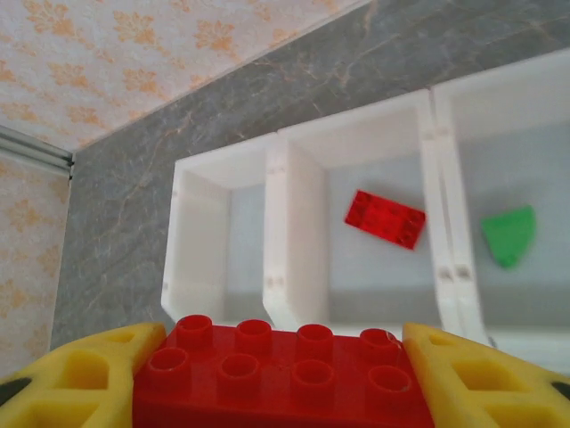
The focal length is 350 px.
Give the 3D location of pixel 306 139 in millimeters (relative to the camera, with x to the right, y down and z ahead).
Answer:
(15, -58, 285)

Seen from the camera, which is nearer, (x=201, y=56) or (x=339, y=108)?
(x=339, y=108)

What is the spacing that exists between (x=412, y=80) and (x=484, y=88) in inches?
4.66

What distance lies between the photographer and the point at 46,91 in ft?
1.678

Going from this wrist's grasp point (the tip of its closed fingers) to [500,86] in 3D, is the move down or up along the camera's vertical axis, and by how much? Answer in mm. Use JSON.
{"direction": "up", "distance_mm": 113}

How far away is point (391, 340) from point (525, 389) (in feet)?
0.087

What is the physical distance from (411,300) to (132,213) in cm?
39.6

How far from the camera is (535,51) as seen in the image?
0.913 ft

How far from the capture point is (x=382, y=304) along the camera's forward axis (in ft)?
0.945

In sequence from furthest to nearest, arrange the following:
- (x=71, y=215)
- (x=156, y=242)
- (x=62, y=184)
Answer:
(x=62, y=184) → (x=71, y=215) → (x=156, y=242)

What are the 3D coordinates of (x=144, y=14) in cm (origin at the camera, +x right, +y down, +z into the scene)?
(-16.9, -23.0, 40.4)

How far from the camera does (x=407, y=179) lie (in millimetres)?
303

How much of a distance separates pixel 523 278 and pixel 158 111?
0.501 m

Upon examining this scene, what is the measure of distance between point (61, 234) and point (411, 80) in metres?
0.660

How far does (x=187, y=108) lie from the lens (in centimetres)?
49.2

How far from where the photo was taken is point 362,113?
25.5cm

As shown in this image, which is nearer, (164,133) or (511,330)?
(511,330)

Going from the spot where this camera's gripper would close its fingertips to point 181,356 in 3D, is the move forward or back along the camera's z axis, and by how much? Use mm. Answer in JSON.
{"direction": "back", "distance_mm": 23}

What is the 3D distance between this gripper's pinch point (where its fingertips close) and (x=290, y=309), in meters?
0.163

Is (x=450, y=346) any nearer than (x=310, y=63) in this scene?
Yes

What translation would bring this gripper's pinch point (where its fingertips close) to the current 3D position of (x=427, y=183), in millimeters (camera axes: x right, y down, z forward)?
(87, -53, 125)

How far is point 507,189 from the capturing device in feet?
0.856

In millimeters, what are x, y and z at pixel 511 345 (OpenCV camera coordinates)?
(132, 79, 203)

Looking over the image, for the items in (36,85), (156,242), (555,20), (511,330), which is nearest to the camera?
(511,330)

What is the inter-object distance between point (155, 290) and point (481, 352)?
0.424 meters

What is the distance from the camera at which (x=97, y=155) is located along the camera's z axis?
23.10 inches

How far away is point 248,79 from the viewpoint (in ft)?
1.454
